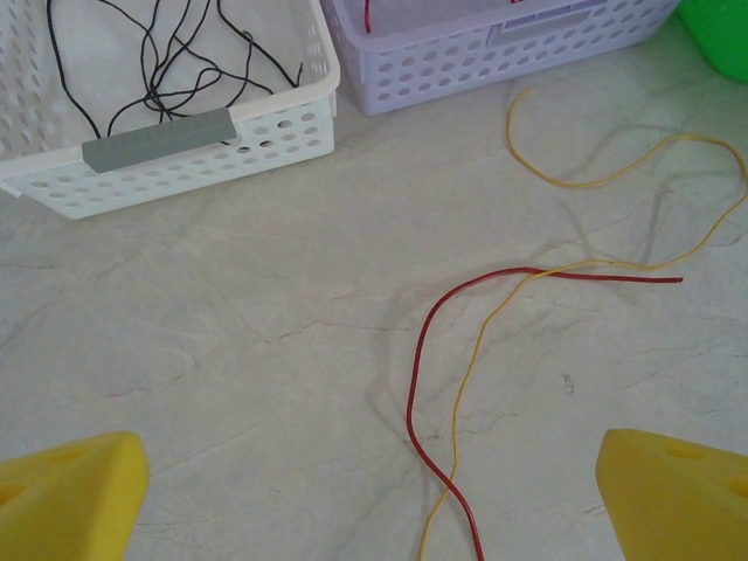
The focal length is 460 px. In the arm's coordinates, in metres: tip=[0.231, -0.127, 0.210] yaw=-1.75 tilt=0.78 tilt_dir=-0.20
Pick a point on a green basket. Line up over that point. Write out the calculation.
Green basket: at (718, 22)
Going straight down, the gripper lands at: (363, 441)
Error right in the image ≈ 0.252 m
Error up in the image ≈ 0.279 m
Image right, in the arm's axes = (cos(yaw), sin(yaw)) = (cos(-1.75), sin(-1.75)) = (-0.178, -0.984)
Image up, in the arm's axes = (-sin(yaw), cos(yaw)) = (0.984, -0.178)
Move = error right × image right + error up × image up = 0.252 × (-0.178, -0.984) + 0.279 × (0.984, -0.178) = (0.230, -0.298) m
Goal = tip + move = (0.231, -0.127) + (0.230, -0.298) = (0.461, -0.425) m
Length of the move = √(0.230² + (-0.298)²) = 0.376 m
Lined up already (within 0.02 m)? 0.376 ≥ 0.02, so no
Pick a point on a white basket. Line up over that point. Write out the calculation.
White basket: at (284, 127)
Going straight down, the gripper lands at: (363, 441)
Error right in the image ≈ -0.048 m
Error up in the image ≈ 0.180 m
Image right, in the arm's axes = (cos(yaw), sin(yaw)) = (cos(-1.75), sin(-1.75)) = (-0.178, -0.984)
Image up, in the arm's axes = (-sin(yaw), cos(yaw)) = (0.984, -0.178)
Move = error right × image right + error up × image up = -0.048 × (-0.178, -0.984) + 0.180 × (0.984, -0.178) = (0.186, 0.015) m
Goal = tip + move = (0.231, -0.127) + (0.186, 0.015) = (0.417, -0.112) m
Length of the move = √(0.186² + 0.015²) = 0.187 m
Lined up already (within 0.02 m)? 0.187 ≥ 0.02, so no
